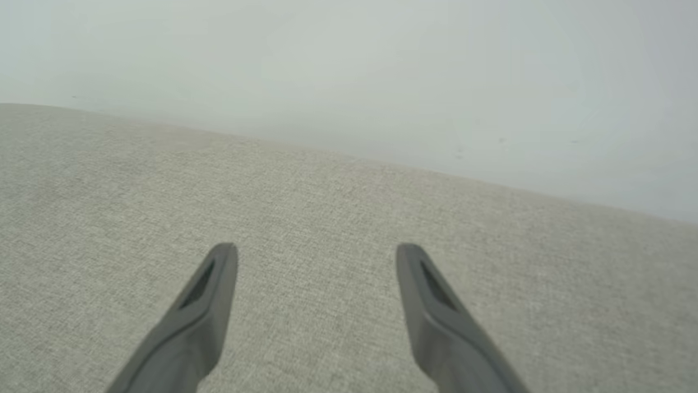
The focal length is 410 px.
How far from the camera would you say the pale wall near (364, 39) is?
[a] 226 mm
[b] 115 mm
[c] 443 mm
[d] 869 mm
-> [c]
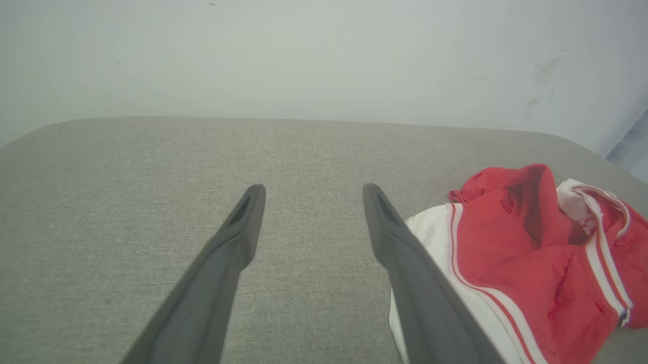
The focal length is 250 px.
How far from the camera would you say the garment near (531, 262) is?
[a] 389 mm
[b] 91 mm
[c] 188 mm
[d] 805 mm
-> [c]
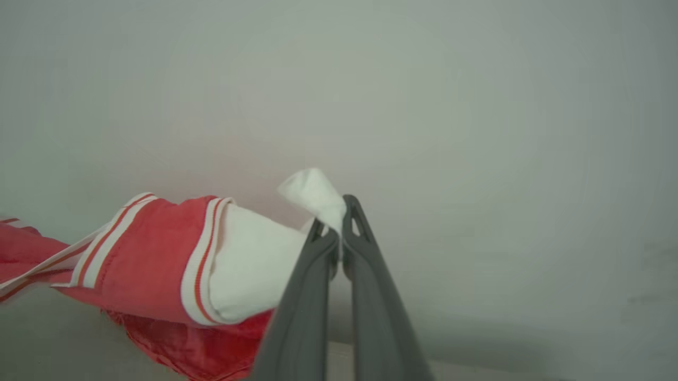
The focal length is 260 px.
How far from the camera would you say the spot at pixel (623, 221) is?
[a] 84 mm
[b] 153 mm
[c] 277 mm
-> [c]
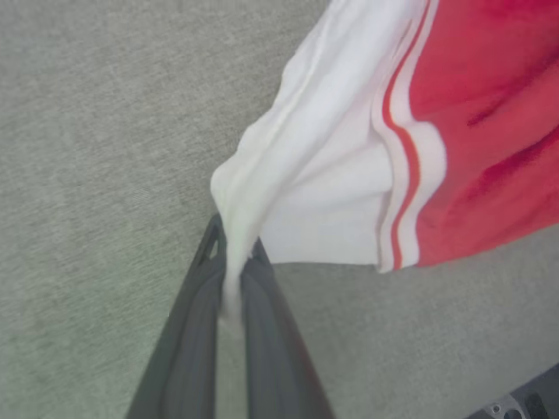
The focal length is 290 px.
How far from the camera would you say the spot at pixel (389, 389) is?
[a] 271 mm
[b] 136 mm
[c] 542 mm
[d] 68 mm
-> [b]
